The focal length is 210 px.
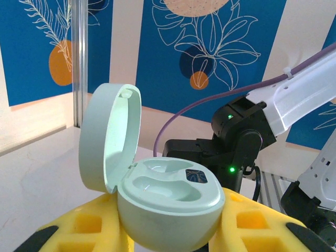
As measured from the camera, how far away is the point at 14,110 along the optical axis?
0.605m

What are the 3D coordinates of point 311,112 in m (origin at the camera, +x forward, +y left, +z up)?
(0.611, -0.428, 0.039)

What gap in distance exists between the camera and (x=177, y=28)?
66.0 centimetres

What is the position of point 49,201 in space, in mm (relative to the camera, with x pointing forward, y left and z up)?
(453, 262, -168)

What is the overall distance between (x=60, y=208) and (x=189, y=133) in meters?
0.465

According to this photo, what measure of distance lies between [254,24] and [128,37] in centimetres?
41.1

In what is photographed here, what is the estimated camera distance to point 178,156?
0.285 meters

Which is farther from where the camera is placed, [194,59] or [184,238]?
[194,59]

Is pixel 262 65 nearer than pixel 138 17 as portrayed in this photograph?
Yes

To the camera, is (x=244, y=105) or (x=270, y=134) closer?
(x=270, y=134)

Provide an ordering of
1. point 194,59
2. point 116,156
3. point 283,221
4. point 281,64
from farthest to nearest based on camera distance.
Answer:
point 194,59 → point 281,64 → point 116,156 → point 283,221

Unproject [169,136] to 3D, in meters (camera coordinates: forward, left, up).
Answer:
(0.784, -0.004, -0.042)

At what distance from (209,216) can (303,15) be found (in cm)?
67.9

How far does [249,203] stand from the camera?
78mm

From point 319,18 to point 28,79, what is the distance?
842 mm

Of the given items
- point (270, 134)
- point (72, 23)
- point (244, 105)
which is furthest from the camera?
point (72, 23)

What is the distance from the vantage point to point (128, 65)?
749 mm

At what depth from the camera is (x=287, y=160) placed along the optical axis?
0.676 meters

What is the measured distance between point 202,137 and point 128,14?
19.44 inches

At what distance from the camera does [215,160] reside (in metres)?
0.283

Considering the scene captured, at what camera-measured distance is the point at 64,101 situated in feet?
2.580

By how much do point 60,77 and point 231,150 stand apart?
27.51 inches

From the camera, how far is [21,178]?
0.505 meters
